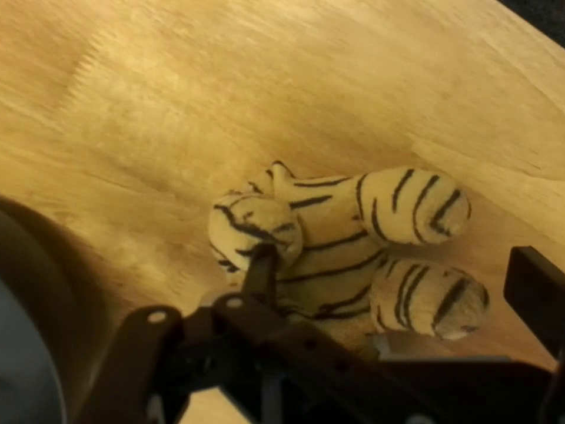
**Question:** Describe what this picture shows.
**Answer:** A striped plush toy lies on a wooden surface beneath a black gripper, with a dark rounded object at the left edge.

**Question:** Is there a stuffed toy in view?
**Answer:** Yes, a plush toy is lying on the wooden surface.

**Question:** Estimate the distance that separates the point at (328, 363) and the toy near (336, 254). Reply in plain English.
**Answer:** 8.8 cm

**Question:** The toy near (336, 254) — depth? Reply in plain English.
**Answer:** 17.0 cm, roughly.

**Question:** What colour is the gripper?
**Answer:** Black.

